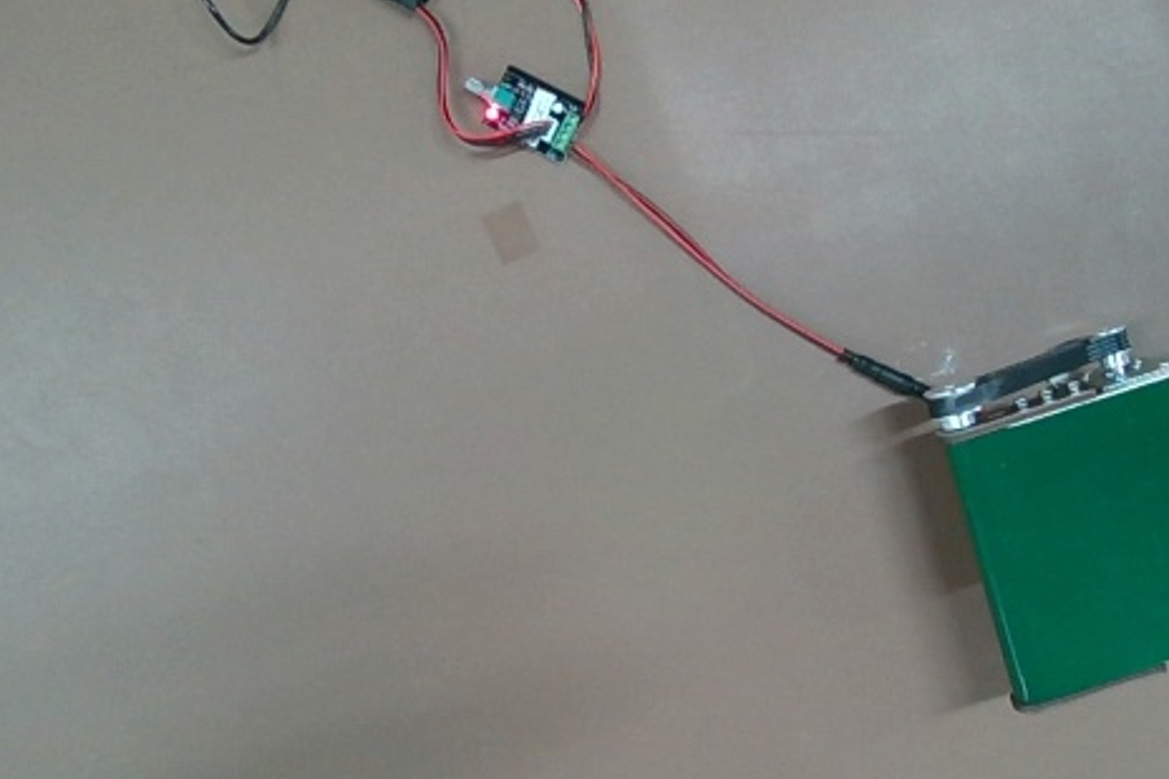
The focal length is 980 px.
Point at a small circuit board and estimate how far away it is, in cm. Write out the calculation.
Pixel: (520, 99)
Edge pixels: (468, 79), (576, 135)
Span in pixels = √((576 - 468)² + (135 - 79)²) = 122 px
Physical span ≈ 6.6 cm
Depth = focal length × physical span / span in pixels = 980 × 6.6 / 122 = 53.0 cm
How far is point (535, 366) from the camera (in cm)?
55.7
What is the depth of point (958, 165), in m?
0.552
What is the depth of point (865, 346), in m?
0.562
